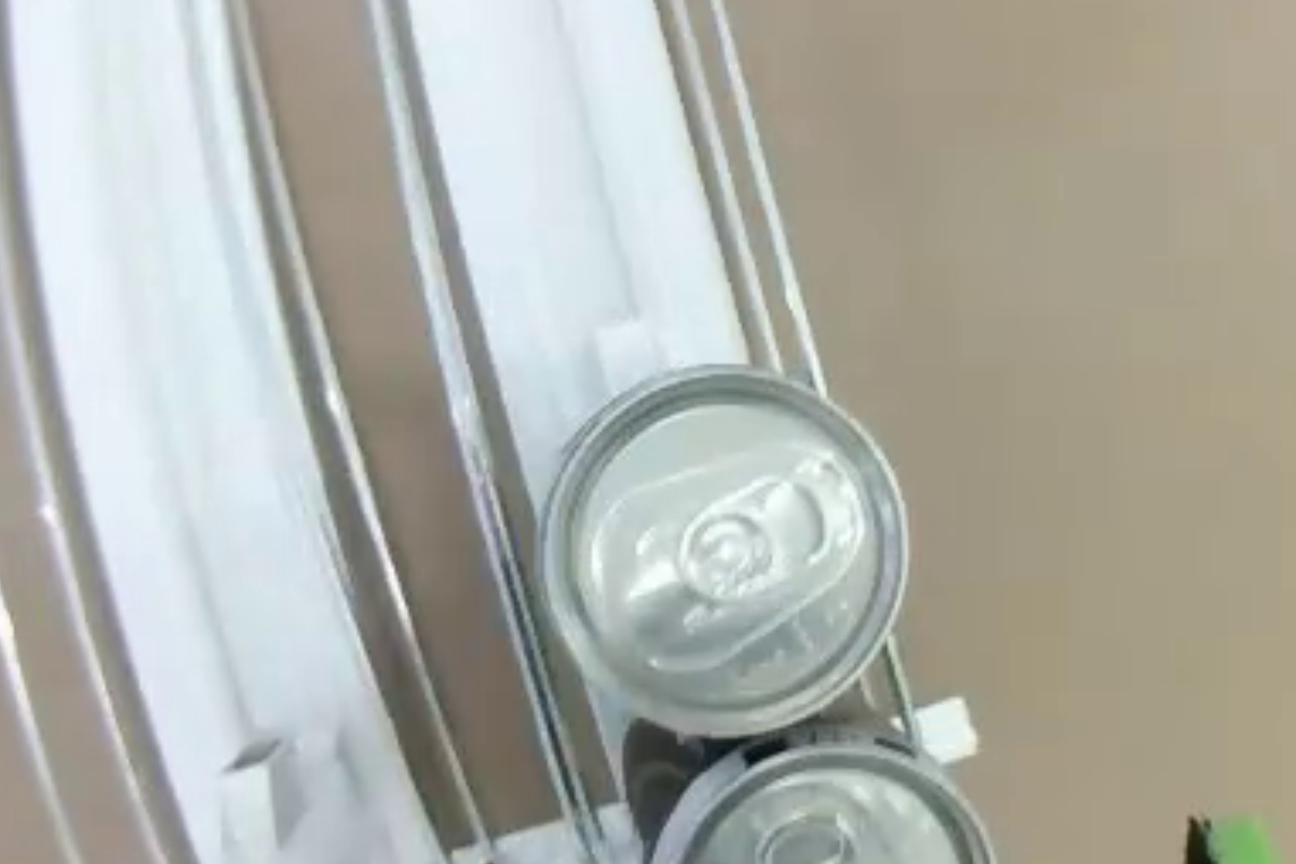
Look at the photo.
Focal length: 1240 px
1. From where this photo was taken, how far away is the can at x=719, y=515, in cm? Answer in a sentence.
In this image, the depth of the can at x=719, y=515 is roughly 18.3 centimeters.
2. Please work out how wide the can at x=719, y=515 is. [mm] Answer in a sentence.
From the image, the width of the can at x=719, y=515 is estimated at 55 millimeters.
